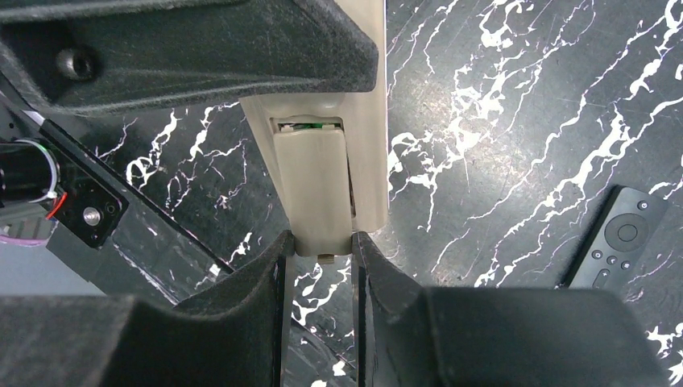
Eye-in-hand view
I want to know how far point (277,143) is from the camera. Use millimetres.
113
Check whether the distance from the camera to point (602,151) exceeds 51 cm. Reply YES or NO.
NO
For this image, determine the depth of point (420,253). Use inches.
12.8
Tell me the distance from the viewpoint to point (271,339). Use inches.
3.5
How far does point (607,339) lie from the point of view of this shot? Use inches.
1.2
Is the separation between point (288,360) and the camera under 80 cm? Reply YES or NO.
YES
